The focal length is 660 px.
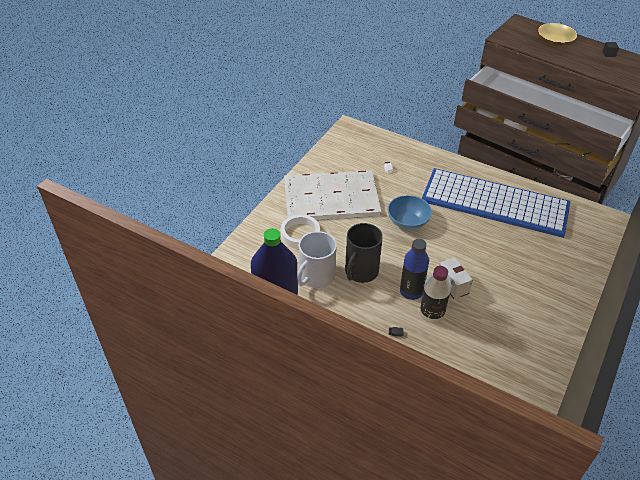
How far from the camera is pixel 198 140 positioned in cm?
305.9

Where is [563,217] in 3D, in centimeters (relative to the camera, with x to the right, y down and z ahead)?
(60.3, -5.6, 164.6)

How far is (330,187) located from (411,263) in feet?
1.30

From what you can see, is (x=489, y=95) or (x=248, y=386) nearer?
(x=248, y=386)

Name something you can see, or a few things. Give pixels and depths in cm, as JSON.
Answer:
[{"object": "mug", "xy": [363, 258], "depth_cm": 145.8}, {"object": "bowl", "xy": [409, 212], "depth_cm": 167.3}]

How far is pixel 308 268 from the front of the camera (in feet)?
4.81

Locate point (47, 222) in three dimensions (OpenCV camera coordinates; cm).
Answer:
(-110.1, -7.1, 268.4)

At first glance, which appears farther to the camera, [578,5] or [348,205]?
[578,5]

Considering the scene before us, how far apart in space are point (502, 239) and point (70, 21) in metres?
3.14

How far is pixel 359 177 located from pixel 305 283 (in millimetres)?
395

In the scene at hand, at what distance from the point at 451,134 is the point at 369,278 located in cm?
176.8

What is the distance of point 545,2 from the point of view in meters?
4.01

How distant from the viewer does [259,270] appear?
1218 millimetres

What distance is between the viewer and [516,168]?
2.84 metres

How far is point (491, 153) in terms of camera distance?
287.8cm

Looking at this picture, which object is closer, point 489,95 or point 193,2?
point 489,95

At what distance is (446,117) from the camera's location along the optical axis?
10.484 feet

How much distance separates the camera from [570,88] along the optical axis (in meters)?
2.54
